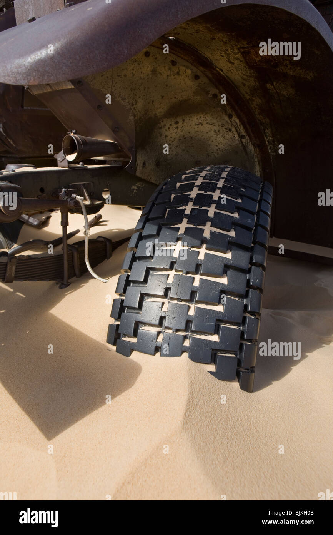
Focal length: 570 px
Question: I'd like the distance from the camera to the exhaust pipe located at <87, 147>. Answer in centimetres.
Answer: 124.9 centimetres

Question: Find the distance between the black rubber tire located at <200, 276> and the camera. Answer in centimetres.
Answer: 105.4 centimetres

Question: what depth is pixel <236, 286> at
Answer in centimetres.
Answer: 103.9 centimetres

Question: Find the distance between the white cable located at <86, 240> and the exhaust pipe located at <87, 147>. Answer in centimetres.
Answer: 21.5 centimetres

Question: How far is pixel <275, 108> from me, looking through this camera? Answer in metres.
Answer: 1.414 metres

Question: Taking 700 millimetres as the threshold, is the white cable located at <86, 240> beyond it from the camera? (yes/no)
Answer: yes

